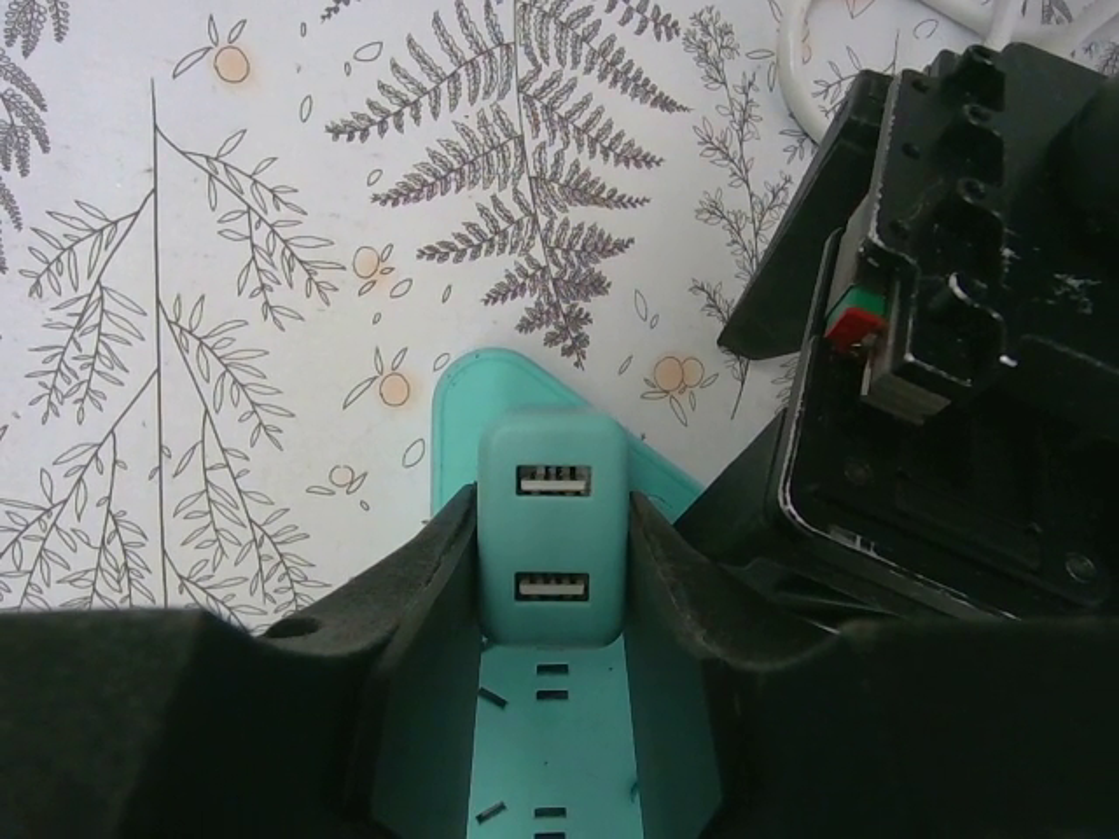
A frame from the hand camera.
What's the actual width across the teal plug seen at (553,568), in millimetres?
25 mm
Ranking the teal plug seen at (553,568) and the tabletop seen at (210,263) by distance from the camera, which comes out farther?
The tabletop
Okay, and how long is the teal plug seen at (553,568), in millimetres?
40 mm
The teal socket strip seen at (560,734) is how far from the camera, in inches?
6.4 in
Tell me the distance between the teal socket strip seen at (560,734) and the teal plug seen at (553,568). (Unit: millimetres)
69 mm
